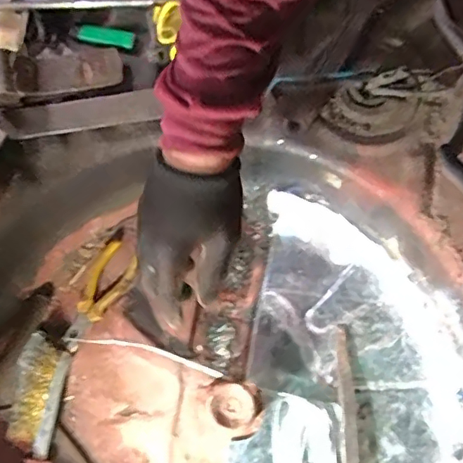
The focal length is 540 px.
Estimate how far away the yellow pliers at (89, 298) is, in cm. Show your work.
Edge pixels: (133, 256), (65, 346)
Real span parallel to the image plane ≈ 14.8 cm
Span in pixels = √((133 - 65)² + (346 - 256)²) = 113 px
Depth = focal length · real span / span in pixels = 540 · 14.8 / 113 = 70.7 cm
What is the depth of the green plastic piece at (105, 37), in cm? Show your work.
Edge pixels: (76, 32), (134, 40)
Real span parallel to the image plane ≈ 7.3 cm
Span in pixels = √((134 - 76)² + (40 - 32)²) = 59 px
Depth = focal length · real span / span in pixels = 540 · 7.3 / 59 = 66.8 cm
